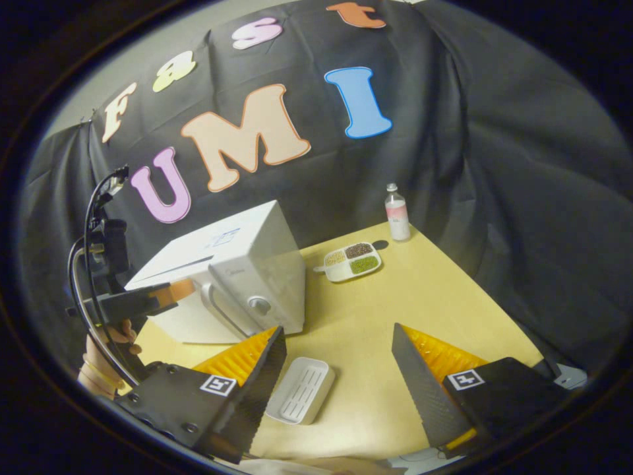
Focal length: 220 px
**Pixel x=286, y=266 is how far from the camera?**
~18.1 inches

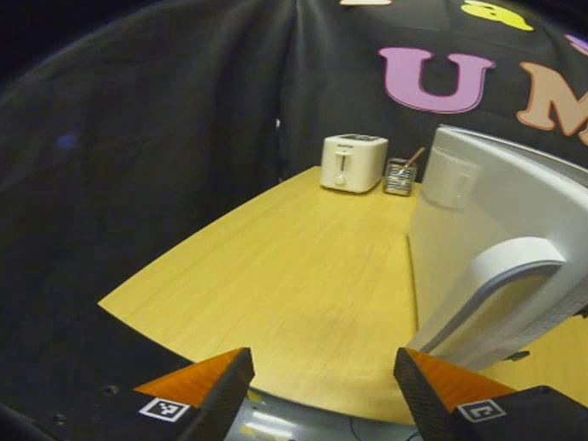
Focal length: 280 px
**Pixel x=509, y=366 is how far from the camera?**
~7.5 inches

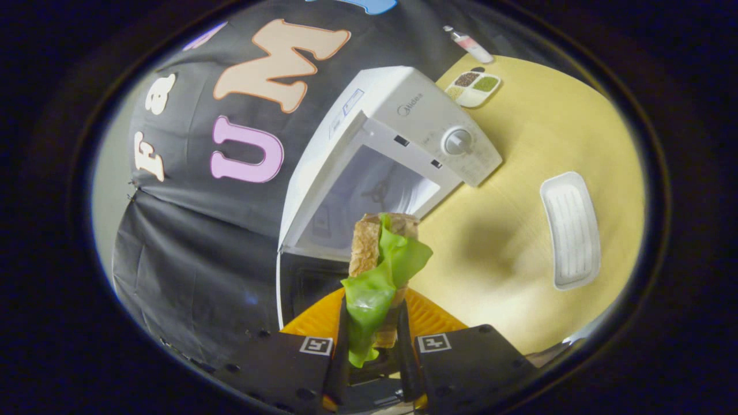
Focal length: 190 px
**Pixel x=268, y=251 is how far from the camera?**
~32.2 inches

